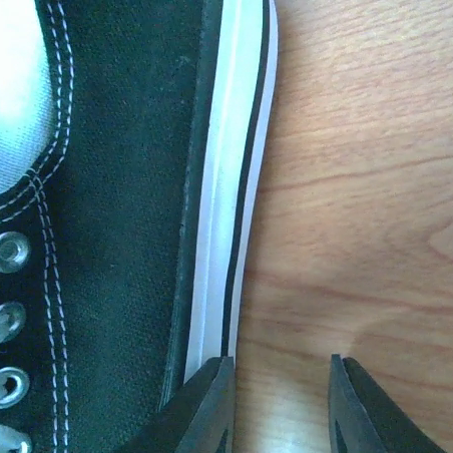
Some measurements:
[request] To touch the white sole and then the metal eyelet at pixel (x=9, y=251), should the gripper travel to the right or left?
[reply] left
[request] Looking through the wrist camera, on which side of the gripper would you find the metal eyelet: right or left?
[reply] left
[request] Seen from the wrist camera, if a straight sideways move brings the gripper against the shoe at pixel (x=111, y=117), which side of the shoe, right or left, gets touched?
[reply] right
[request] Suppose a robot drags the shoe a little to the left. Relative to the image, is that toward the centre or away from the centre?
[reply] away from the centre
